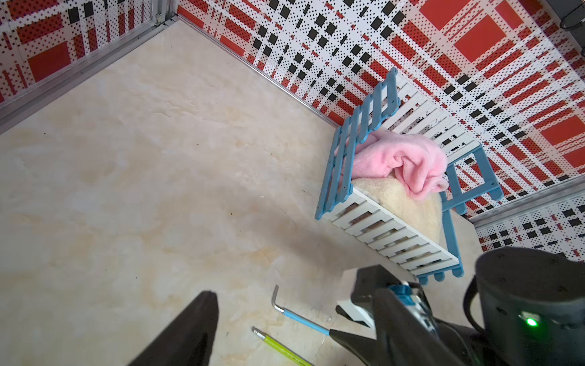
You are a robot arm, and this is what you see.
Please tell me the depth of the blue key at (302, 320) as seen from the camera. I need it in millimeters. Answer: Close to 347 mm.
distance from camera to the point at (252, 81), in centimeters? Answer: About 56.6 cm.
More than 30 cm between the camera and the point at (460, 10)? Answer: Yes
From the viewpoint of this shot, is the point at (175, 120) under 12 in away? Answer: No
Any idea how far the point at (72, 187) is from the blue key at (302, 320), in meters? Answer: My estimate is 0.351 m.
